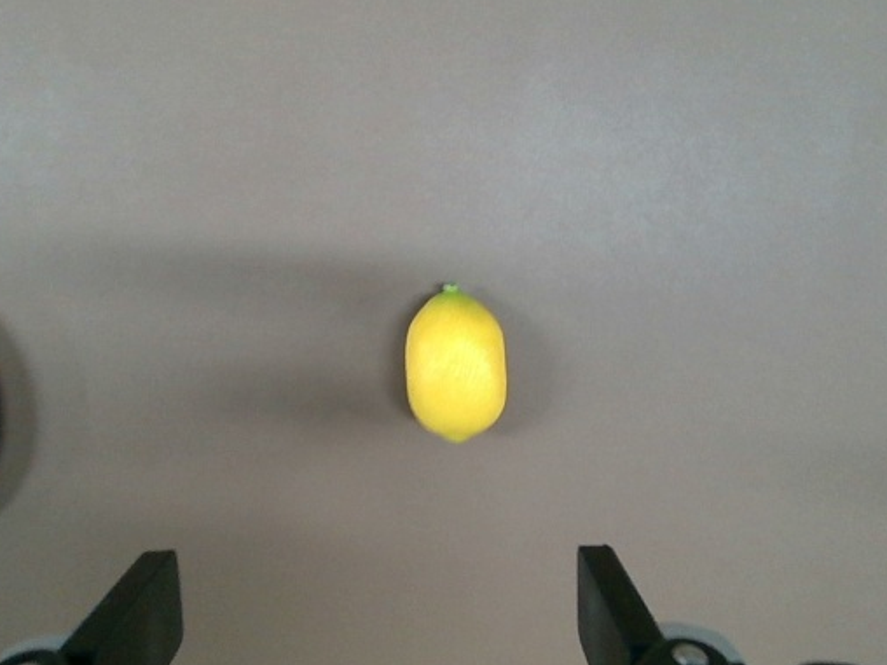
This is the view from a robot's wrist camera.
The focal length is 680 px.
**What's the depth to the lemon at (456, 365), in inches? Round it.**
15

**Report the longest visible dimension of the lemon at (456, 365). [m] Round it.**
0.09

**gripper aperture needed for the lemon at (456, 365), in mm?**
58

